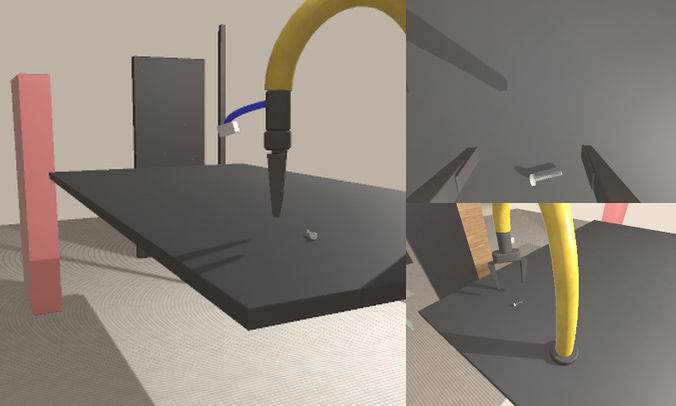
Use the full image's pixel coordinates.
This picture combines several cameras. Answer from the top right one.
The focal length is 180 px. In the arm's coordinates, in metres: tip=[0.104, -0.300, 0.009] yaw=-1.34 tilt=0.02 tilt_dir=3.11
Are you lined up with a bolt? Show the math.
Bolt: at (543, 176)
Where the gripper would land: (533, 127)
Gap right in the picture ≈ 0.010 m
Gap up in the picture ≈ -0.067 m
Picture right, in the arm's axes = (cos(yaw), sin(yaw)) = (cos(-1.34), sin(-1.34)) = (0.229, -0.973)
Picture up, in the arm's axes = (-sin(yaw), cos(yaw)) = (0.973, 0.229)
Move = gap right × picture right + gap up × picture up = 0.010 × (0.229, -0.973) + (-0.067) × (0.973, 0.229) = (-0.063, -0.025) m
New position = tip + move = (0.104, -0.300) + (-0.063, -0.025) = (0.041, -0.325) m
Distance to move = √((-0.063)² + (-0.025)²) = 0.068 m
Lined up (within 0.02 m)? 0.068 ≥ 0.02, so no
